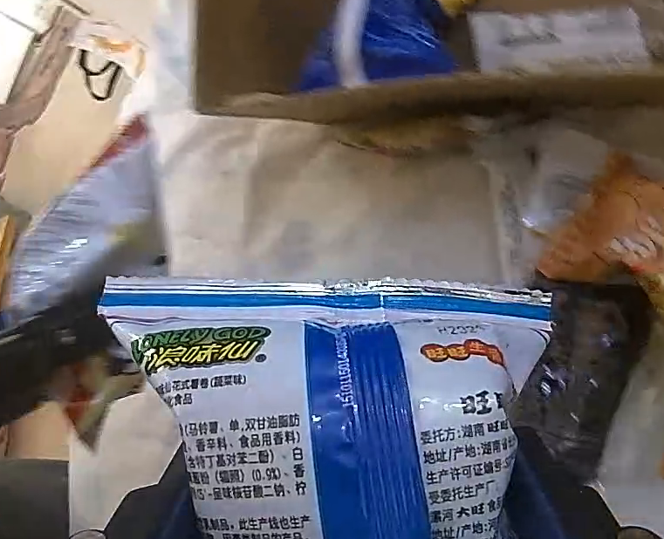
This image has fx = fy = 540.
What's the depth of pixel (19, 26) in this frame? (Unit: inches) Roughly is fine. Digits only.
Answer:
87
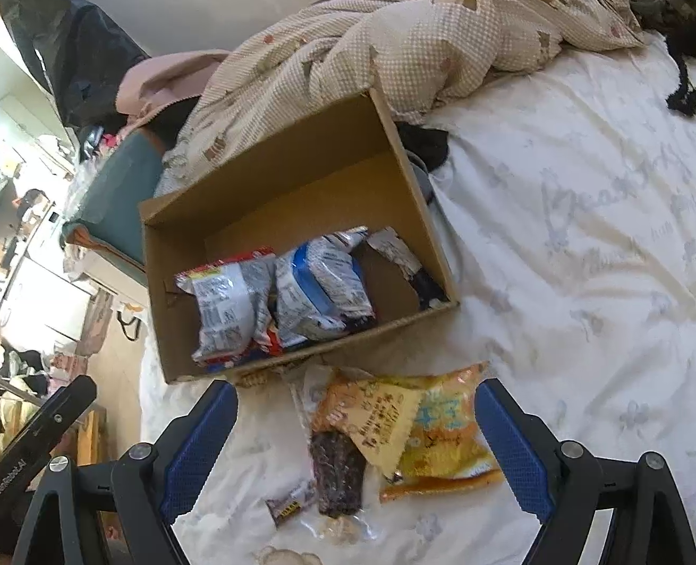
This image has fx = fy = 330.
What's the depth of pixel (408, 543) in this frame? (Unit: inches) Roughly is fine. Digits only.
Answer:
7
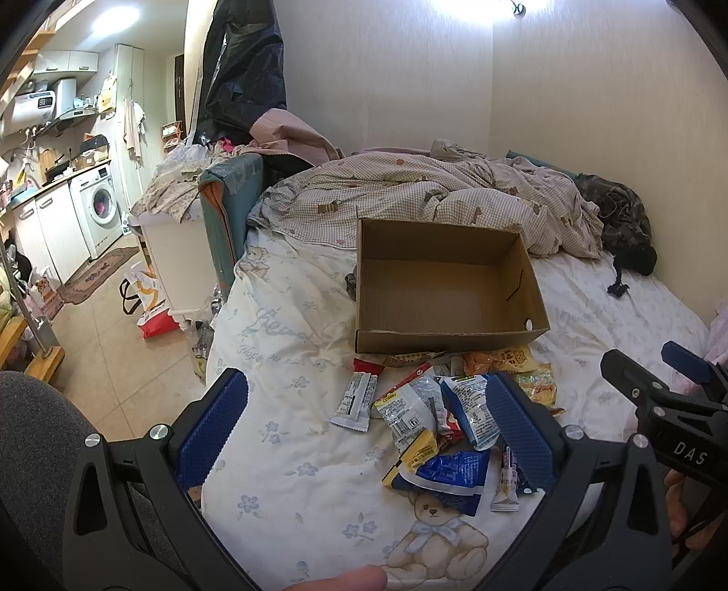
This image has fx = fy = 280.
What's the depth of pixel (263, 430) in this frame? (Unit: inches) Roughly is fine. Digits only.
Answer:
11
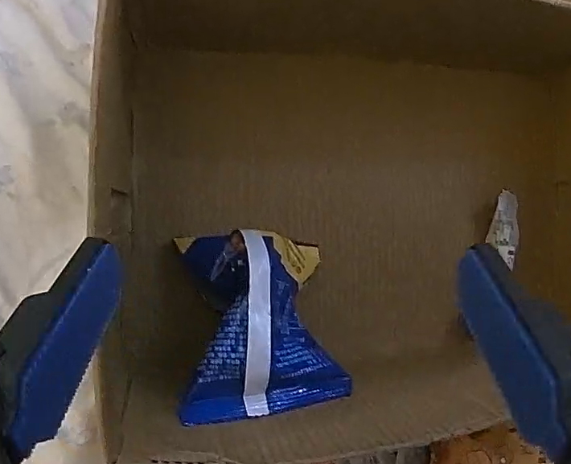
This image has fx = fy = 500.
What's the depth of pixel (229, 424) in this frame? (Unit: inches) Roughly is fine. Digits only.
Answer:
8
